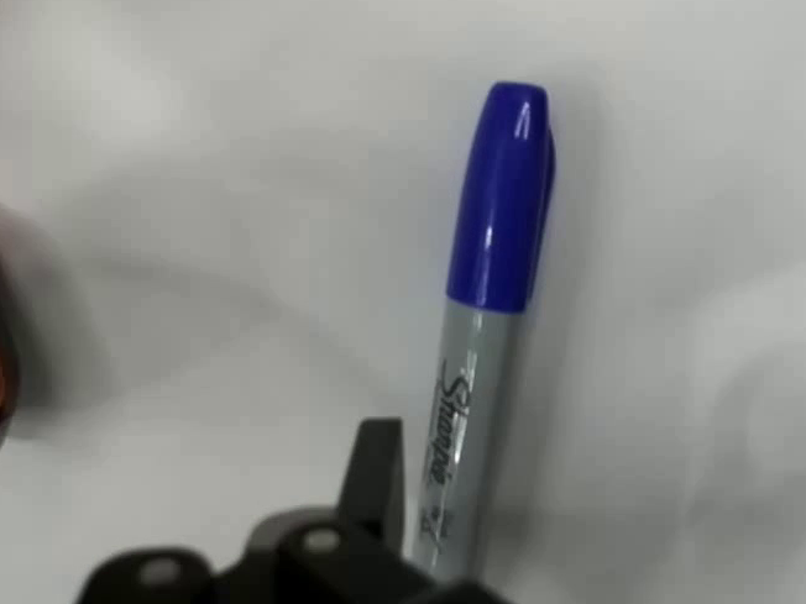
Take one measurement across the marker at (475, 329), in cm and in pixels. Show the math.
Real size ≈ 1.8 cm
Edge pixels: (443, 324), (520, 338)
Size in the image = sqrt((520 - 443)^2 + (338 - 324)^2) = 78 px
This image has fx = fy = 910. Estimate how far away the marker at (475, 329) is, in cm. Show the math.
Depth = focal length * real size / size in the image = 910 * 1.8 / 78 = 21.0 cm
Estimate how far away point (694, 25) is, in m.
0.204
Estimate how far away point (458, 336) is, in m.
0.200
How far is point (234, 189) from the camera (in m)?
0.209
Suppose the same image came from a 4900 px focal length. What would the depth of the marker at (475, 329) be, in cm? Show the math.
Depth = focal length * real size / size in the image = 4900 * 1.8 / 78 = 113.1 cm
